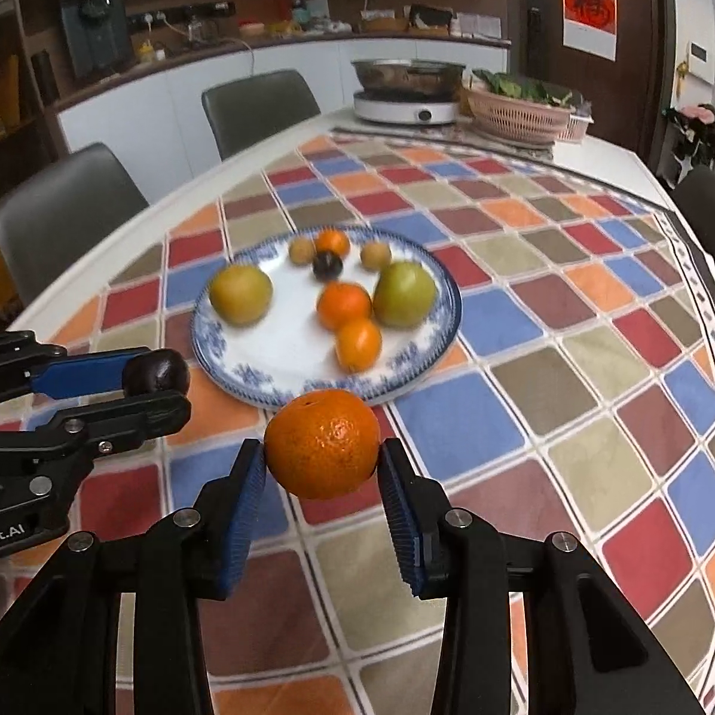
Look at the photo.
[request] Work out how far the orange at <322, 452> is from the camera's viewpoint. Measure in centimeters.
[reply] 10.8 centimeters.
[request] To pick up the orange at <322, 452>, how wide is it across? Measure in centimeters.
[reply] 3.7 centimeters.
